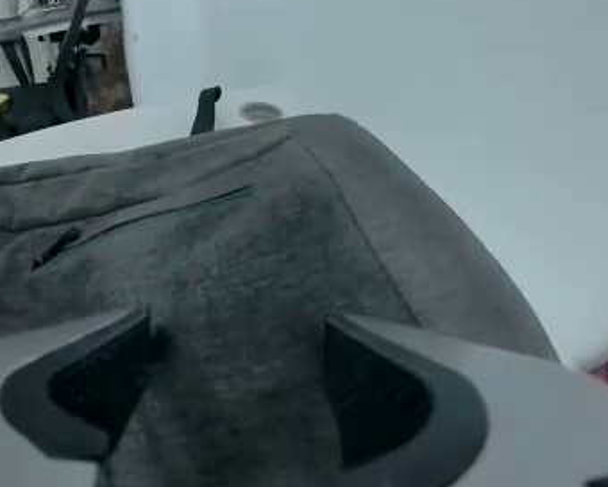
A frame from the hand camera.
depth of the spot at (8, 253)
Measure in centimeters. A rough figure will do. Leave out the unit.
10
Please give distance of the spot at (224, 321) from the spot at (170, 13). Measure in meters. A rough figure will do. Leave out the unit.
0.91
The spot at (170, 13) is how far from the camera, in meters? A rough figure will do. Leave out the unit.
0.55
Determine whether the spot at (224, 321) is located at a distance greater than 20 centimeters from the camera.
No
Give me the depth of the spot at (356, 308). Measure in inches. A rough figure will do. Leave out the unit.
4
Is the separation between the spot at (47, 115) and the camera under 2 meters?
Yes
